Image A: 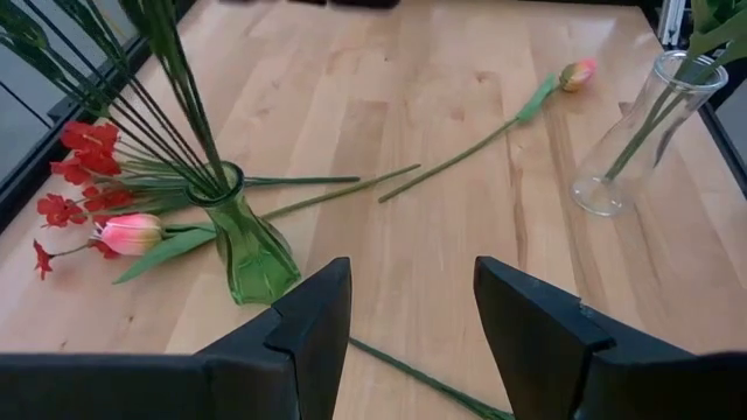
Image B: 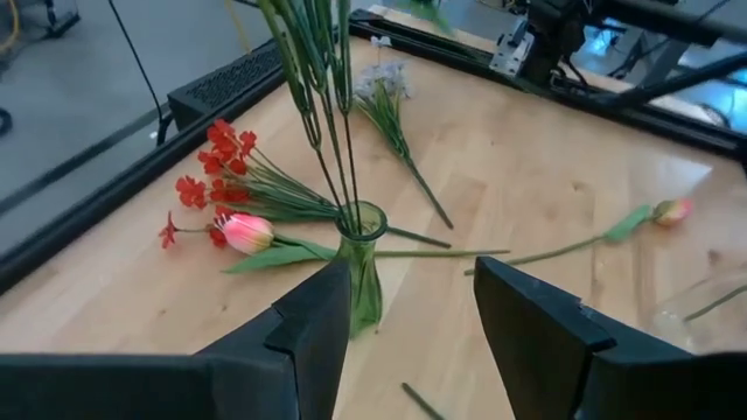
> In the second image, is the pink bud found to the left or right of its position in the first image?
right
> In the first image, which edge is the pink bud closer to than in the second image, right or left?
left
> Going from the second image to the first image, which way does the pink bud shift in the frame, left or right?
left
